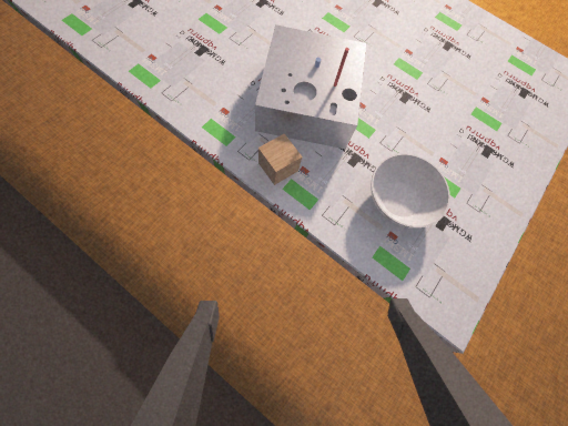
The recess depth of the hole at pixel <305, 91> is 0.008 m.
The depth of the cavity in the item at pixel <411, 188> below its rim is 0.032 m.
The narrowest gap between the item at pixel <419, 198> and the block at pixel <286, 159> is 0.104 m.
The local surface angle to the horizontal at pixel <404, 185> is 2°.
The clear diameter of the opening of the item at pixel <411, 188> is 0.110 m.
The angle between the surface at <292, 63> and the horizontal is 0°.
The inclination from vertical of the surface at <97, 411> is 0°.
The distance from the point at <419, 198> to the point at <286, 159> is 0.214 m.
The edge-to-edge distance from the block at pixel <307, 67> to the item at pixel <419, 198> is 0.058 m.
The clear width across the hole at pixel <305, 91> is 0.034 m.
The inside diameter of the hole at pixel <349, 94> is 0.023 m.
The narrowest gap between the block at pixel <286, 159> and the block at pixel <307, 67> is 0.024 m.
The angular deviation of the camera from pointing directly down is 20°.
